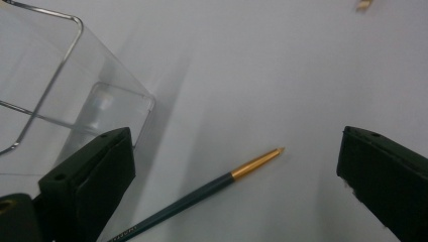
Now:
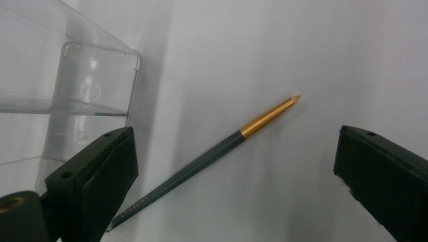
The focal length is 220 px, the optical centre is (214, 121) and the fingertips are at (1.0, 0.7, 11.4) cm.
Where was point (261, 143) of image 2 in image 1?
[250, 185]
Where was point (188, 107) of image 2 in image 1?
[188, 147]
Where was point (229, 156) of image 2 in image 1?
[219, 196]
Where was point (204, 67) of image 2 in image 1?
[206, 115]
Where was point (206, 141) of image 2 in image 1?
[199, 179]
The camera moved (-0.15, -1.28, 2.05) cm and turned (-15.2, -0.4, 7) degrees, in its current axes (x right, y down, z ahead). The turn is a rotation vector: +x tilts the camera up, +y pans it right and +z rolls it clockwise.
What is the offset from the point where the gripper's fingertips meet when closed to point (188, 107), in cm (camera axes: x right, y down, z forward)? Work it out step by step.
In image 1: (188, 147)
Lens distortion: small
Without the rotation = (188, 147) rotated by (15.2, 0.4, -7) degrees = (189, 91)
Shift in y = 91 − 107 = -16 px
Pixels from centre = 91 − 121 = -30 px
Depth = (focal length × move down − pixels from centre × move ahead) ÷ shift = (220 × (-1.28) − (-30) × 2.05) ÷ (-16) = (-281.6 − (-61.5)) ÷ (-16) = -220.1 ÷ (-16) = 13.8 cm
Right of the camera = (x − centre x) × depth ÷ focal length = (188 − 214) × 13.8 ÷ 220 = -1.6 cm
Down from the camera = (y − centre y) × depth ÷ focal length = (107 − 121) × 13.8 ÷ 220 = -0.9 cm
Offset = (right, down, depth) − fingertips = (-1.6, -0.9, 13.8) − (1.0, 0.7, 11.4) = (-2.6, -1.6, 2.4) cm
If I closed now, would that point be between the fingertips? no
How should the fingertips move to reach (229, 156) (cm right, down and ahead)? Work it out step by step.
In image 1: (219, 196)
Lens distortion: small
Without the rotation = (219, 196) rotated by (15.2, 0.4, -7) degrees = (225, 134)
Shift in y = 134 − 156 = -22 px
Pixels from centre = 134 − 121 = 13 px
Depth = (focal length × move down − pixels from centre × move ahead) ÷ shift = (220 × (-1.28) − 13 × 2.05) ÷ (-22) = (-281.6 − 26.65) ÷ (-22) = -308.25 ÷ (-22) = 14.0 cm
Right of the camera = (x − centre x) × depth ÷ focal length = (229 − 214) × 14.0 ÷ 220 = 1.0 cm
Down from the camera = (y − centre y) × depth ÷ focal length = (156 − 121) × 14.0 ÷ 220 = 2.2 cm
Offset = (right, down, depth) − fingertips = (1.0, 2.2, 14.0) − (1.0, 0.7, 11.4) = (0.0, 1.5, 2.6) cm
If I closed now, would that point be between the fingertips? no
